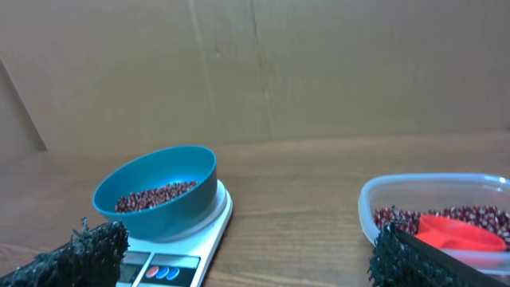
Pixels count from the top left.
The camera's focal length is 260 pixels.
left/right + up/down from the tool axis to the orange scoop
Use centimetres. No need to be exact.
right by 20, then down by 11
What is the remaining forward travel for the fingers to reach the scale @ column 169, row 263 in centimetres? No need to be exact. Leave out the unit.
15
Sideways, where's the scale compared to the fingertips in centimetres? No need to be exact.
left by 10
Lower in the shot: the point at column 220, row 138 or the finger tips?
the finger tips
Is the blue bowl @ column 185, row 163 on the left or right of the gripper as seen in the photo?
left
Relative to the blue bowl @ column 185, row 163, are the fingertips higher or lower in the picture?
lower
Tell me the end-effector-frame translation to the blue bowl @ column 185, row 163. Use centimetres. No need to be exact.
left by 11, then down by 14, then forward by 31
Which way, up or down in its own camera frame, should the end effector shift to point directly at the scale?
down
